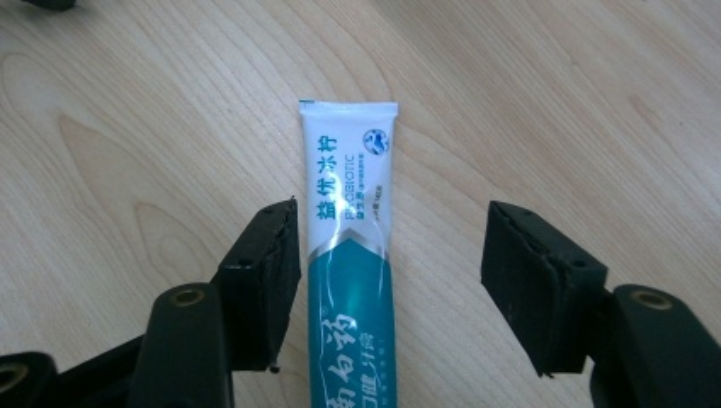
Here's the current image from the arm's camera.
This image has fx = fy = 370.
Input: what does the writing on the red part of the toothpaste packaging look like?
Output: that part isn't red, it's teal with white writing on it.
Input: Could you estimate how far the toothpaste tube at (354, 255) is from the camera? Tell me briefly.
Output: I'd say 14.9 cm.
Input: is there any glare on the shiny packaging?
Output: yes, some glare
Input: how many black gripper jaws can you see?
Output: there are two black gripper jaws, one on each side.
